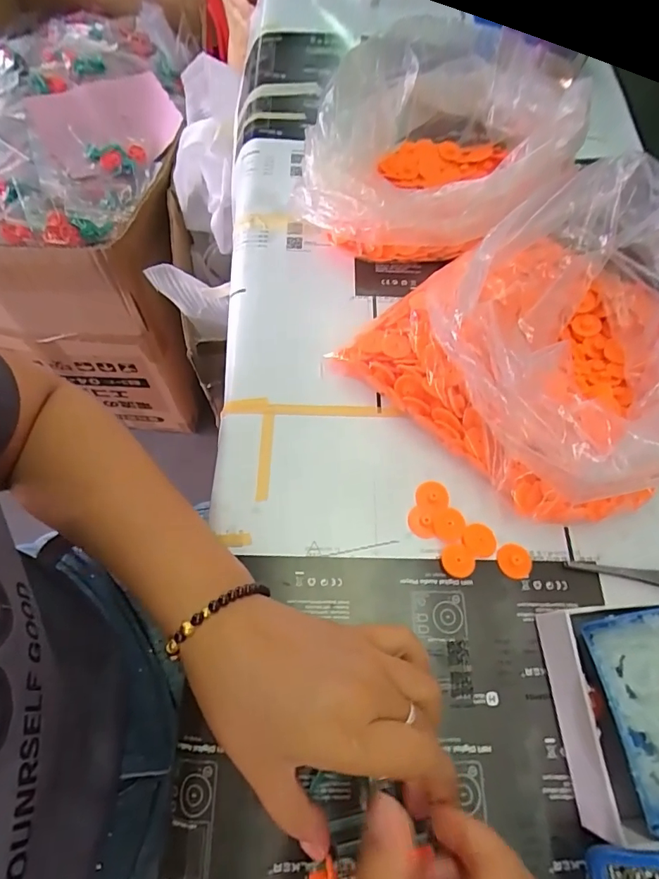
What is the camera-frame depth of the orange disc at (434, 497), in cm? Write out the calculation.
Opposite edges: (414, 495), (449, 495)
Physical size across the view ≈ 2.3 cm
Size in pixels = 449 − 414 = 35 px
Focal length ≈ 470 px
Distance = focal length × physical size ÷ size in pixels = 470 × 2.3 ÷ 35 = 30.9 cm
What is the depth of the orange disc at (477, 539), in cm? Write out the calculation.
Opposite edges: (479, 523), (479, 559)
Physical size across the view ≈ 2.4 cm
Size in pixels = 559 − 523 = 36 px
Distance = focal length × physical size ÷ size in pixels = 470 × 2.4 ÷ 36 = 31.3 cm
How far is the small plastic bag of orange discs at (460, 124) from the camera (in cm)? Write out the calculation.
Opposite edges: (306, 137), (585, 137)
Physical size across the view ≈ 22.8 cm
Size in pixels = 585 − 306 = 279 px
Distance = focal length × physical size ÷ size in pixels = 470 × 22.8 ÷ 279 = 38.4 cm
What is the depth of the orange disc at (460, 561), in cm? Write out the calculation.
Opposite edges: (458, 542), (458, 579)
Physical size across the view ≈ 2.4 cm
Size in pixels = 579 − 542 = 37 px
Distance = focal length × physical size ÷ size in pixels = 470 × 2.4 ÷ 37 = 30.5 cm
